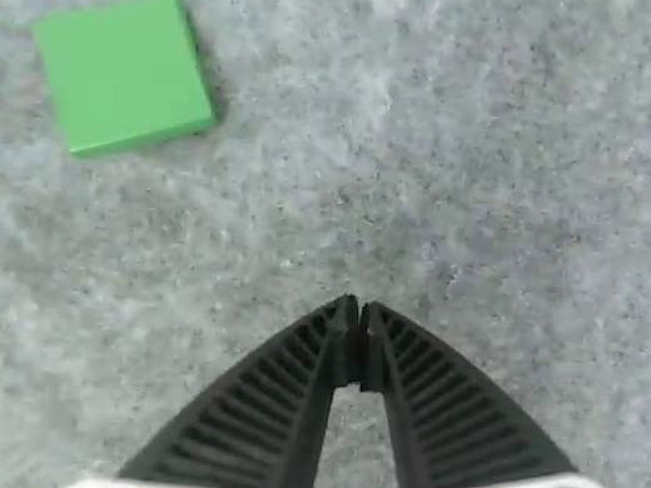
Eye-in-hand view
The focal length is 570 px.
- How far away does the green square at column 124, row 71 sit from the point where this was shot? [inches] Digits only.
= 5.6
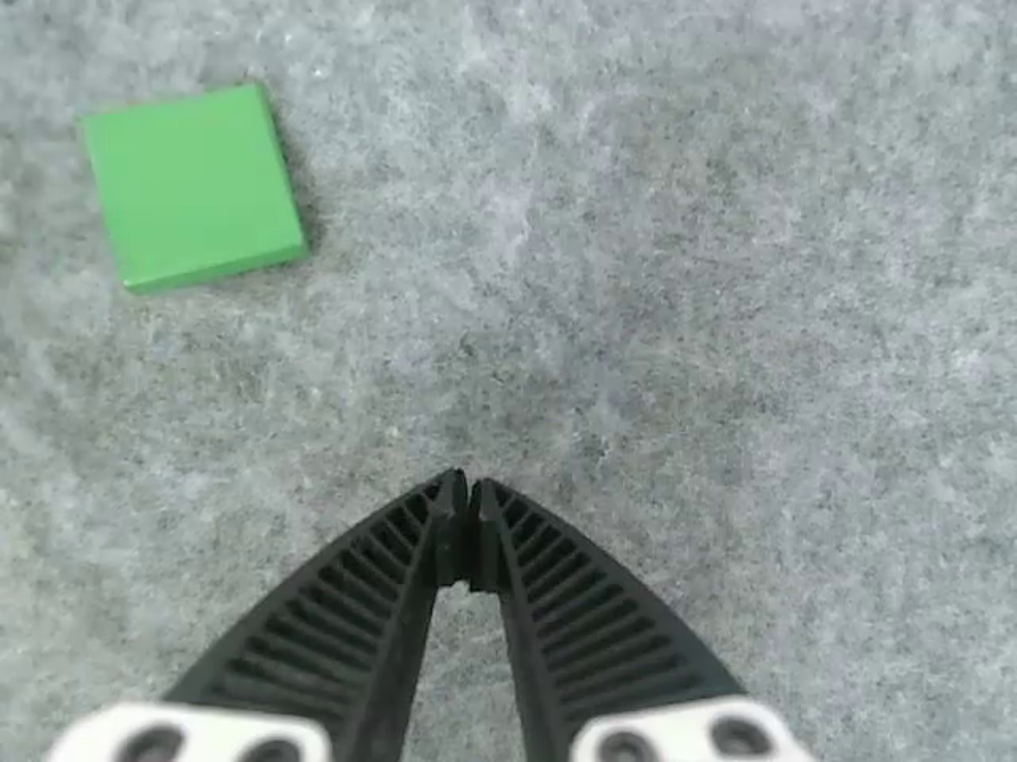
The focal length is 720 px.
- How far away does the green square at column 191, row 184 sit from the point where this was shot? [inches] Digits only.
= 5.6
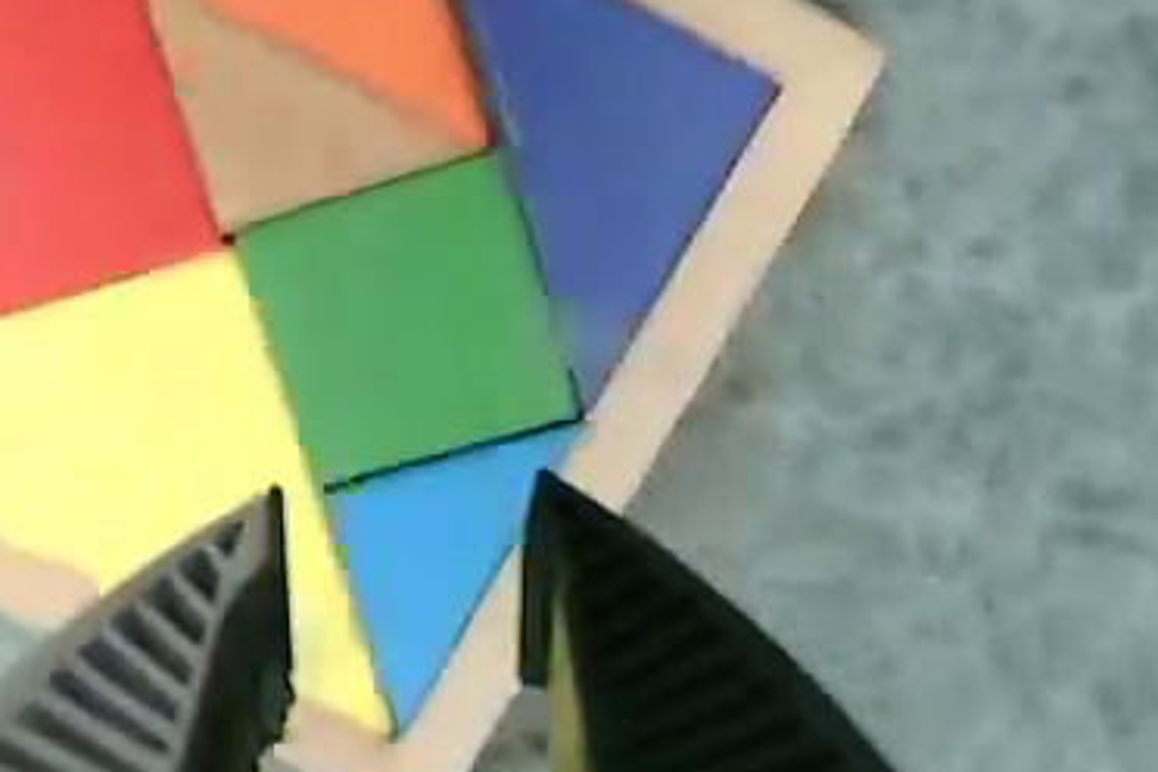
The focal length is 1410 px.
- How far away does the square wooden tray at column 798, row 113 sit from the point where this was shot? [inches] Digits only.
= 6.3
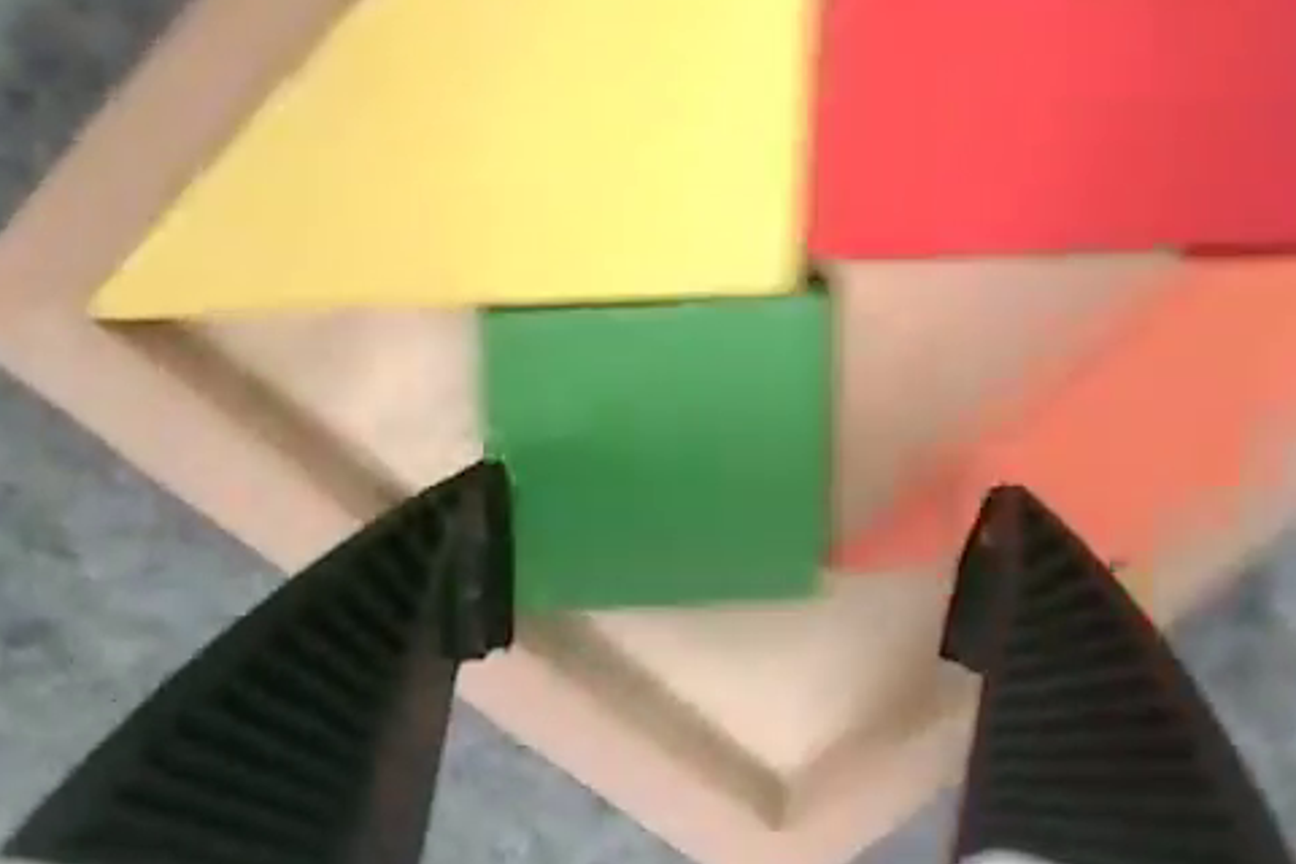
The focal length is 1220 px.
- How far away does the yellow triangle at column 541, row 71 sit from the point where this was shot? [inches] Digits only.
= 4.6
